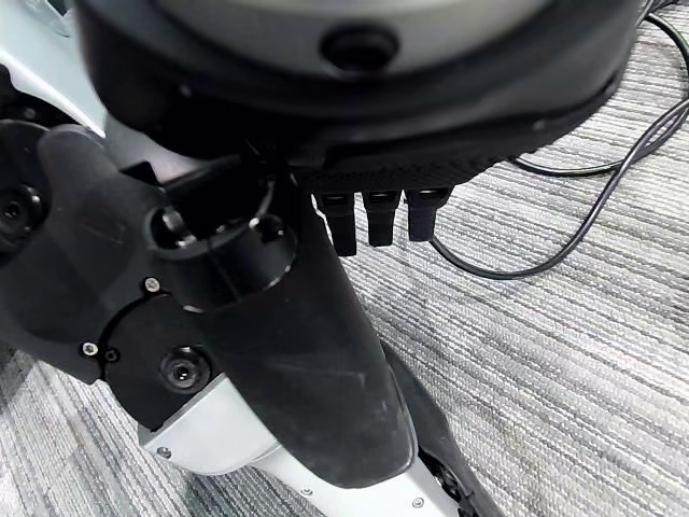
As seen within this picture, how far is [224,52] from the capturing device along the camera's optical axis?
0.044 meters

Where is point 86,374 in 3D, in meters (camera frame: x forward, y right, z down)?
(0.101, -0.079, 0.033)

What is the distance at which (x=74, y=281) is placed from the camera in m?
0.090

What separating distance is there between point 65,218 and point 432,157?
0.091 metres

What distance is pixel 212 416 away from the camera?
0.107 metres

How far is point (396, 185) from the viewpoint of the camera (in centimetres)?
7.7

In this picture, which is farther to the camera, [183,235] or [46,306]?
[46,306]

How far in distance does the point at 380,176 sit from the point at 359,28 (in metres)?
0.030

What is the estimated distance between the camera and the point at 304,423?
83mm

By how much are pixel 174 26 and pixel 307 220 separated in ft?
0.117

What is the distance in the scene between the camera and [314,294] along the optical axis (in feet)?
0.232

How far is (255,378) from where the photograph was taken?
7.4 cm

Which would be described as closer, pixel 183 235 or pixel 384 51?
pixel 384 51

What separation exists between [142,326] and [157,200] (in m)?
0.040

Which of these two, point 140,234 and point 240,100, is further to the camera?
point 140,234

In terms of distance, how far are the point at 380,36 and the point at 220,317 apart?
2.14 inches

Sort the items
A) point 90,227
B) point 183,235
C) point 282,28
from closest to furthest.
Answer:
point 282,28 < point 183,235 < point 90,227

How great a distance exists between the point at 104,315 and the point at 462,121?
0.342 feet

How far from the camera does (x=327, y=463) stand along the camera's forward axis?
3.68 inches

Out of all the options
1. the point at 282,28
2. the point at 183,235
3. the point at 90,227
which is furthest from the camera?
the point at 90,227

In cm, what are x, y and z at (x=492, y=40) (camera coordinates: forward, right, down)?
(4.1, 1.9, -2.9)

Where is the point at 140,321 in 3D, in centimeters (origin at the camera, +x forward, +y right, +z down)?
(9.8, -6.0, 1.6)

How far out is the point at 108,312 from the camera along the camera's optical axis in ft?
0.311
